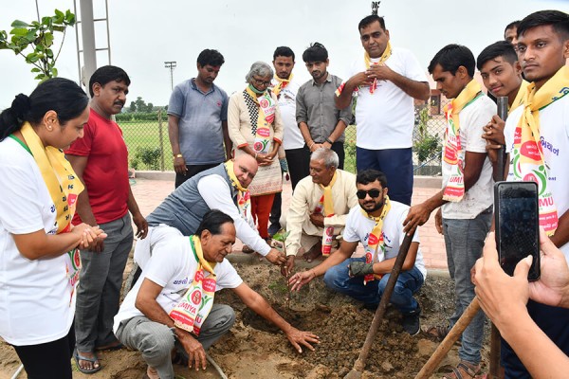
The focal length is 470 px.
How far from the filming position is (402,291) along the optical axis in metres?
3.59

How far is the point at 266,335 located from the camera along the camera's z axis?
3.82 metres

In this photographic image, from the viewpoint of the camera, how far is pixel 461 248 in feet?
9.75

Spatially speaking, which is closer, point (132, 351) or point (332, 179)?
point (132, 351)

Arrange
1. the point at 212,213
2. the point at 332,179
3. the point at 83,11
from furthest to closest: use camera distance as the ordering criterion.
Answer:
1. the point at 83,11
2. the point at 332,179
3. the point at 212,213

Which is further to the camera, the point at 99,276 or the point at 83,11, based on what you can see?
the point at 83,11

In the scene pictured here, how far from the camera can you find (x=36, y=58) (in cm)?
522

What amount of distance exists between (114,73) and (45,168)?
138 centimetres

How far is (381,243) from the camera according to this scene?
3.72m

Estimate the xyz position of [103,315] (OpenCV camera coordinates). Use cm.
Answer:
(-135, 94, 353)

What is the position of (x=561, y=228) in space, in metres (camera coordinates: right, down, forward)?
(1.16, 0.16, 1.98)

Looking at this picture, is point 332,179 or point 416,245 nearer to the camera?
point 416,245

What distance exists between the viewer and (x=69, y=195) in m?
2.31

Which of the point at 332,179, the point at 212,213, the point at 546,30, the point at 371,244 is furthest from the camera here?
the point at 332,179

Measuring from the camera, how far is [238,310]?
14.0 ft

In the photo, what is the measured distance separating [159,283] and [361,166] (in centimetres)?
224

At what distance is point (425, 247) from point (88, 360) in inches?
138

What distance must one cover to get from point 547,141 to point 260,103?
315 cm

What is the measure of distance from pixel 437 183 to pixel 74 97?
292 inches

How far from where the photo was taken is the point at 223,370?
330 cm

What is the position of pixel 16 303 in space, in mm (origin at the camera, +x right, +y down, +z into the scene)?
(-1157, 493, 2047)

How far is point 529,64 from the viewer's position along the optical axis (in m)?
2.05

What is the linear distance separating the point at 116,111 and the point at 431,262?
10.7ft
